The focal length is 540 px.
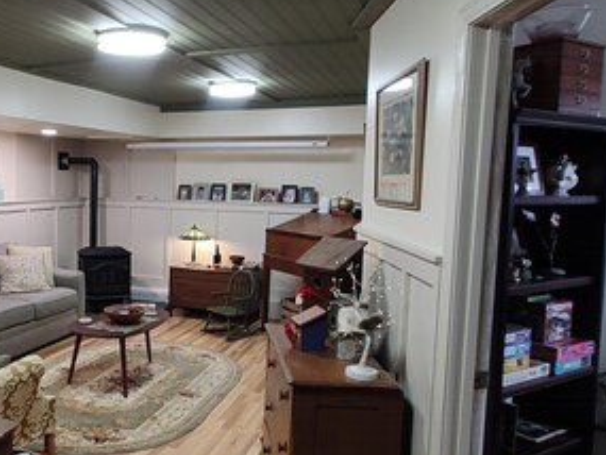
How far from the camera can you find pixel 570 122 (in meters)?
2.48

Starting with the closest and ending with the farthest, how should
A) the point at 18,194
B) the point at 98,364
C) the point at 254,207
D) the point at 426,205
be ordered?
the point at 426,205
the point at 98,364
the point at 18,194
the point at 254,207

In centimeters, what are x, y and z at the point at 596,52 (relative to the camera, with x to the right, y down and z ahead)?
(112, -71, 264)

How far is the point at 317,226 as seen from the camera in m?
5.36

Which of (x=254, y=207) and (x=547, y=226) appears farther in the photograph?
(x=254, y=207)

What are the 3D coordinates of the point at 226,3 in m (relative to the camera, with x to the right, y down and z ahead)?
(-0.40, -1.10, 2.67)

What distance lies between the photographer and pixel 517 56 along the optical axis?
257 centimetres

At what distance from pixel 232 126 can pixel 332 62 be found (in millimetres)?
2131

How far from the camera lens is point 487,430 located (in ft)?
7.56

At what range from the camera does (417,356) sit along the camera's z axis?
88.5 inches

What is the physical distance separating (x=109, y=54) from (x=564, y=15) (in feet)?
7.77

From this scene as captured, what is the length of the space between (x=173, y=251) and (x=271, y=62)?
333 centimetres

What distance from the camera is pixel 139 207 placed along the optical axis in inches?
271

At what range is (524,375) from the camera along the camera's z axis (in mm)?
2488

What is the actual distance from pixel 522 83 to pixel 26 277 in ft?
14.2

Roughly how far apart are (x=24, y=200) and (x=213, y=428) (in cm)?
369

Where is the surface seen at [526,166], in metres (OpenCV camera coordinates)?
(0.82, -0.24, 2.47)

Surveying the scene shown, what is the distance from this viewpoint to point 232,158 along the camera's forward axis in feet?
22.3

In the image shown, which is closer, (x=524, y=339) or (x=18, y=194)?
(x=524, y=339)

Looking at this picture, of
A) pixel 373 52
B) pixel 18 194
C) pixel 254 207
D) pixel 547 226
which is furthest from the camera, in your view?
pixel 254 207

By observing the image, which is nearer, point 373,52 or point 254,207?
point 373,52

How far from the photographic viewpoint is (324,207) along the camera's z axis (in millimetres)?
6602

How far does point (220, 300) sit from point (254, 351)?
1.04 meters
